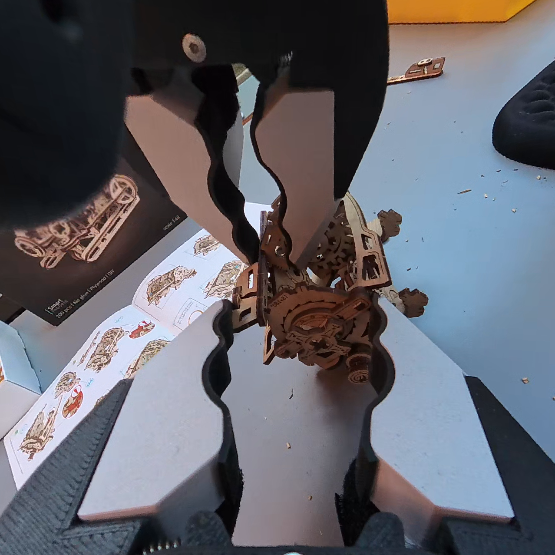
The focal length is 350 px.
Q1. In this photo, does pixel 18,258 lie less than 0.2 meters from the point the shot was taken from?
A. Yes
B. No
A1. B. No

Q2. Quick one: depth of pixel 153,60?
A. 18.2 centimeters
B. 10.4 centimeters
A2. B. 10.4 centimeters

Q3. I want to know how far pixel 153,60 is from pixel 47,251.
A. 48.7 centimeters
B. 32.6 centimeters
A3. B. 32.6 centimeters

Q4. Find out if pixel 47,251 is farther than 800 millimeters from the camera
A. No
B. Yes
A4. A. No

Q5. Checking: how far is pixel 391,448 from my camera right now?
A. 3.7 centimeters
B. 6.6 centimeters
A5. B. 6.6 centimeters

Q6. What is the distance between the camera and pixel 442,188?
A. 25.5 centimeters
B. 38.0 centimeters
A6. A. 25.5 centimeters

